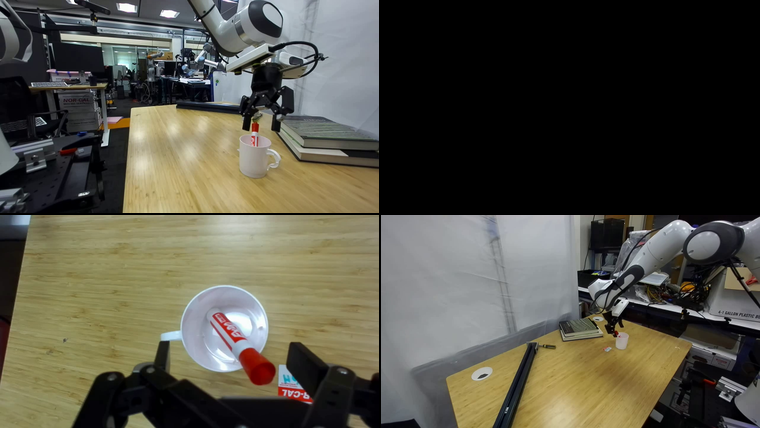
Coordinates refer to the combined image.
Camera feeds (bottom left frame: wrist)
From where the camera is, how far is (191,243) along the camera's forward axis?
290 millimetres

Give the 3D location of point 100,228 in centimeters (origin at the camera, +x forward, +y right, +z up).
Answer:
(33.4, -13.8, 14.6)

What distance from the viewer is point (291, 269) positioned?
0.824 ft

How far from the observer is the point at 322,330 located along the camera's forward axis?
0.237 metres

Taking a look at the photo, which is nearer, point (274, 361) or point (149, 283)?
point (274, 361)

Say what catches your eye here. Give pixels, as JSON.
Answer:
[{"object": "mug", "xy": [195, 339]}, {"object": "marker", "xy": [238, 342]}]

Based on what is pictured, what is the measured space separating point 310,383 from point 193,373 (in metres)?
0.160

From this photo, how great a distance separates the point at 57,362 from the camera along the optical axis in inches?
13.18

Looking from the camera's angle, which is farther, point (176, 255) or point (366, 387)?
point (176, 255)

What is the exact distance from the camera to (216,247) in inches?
11.00

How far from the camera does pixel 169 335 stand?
8.02 inches

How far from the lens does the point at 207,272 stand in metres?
0.280

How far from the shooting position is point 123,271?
316 mm

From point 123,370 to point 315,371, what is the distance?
0.243 meters

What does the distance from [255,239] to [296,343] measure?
0.534 ft

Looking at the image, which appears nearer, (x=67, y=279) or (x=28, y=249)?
(x=67, y=279)

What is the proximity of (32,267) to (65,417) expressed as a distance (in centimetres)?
25.2

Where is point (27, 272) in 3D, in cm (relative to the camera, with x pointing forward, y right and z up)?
(37.0, -27.6, 8.4)
